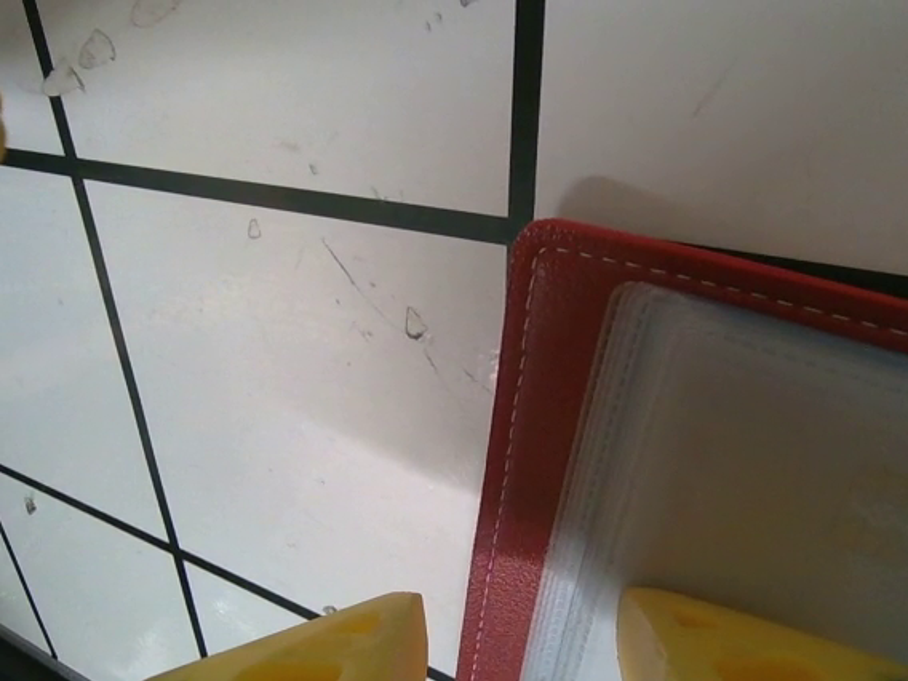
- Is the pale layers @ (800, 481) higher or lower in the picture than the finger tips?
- Higher
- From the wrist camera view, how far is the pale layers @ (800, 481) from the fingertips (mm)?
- Roughly 44 millimeters
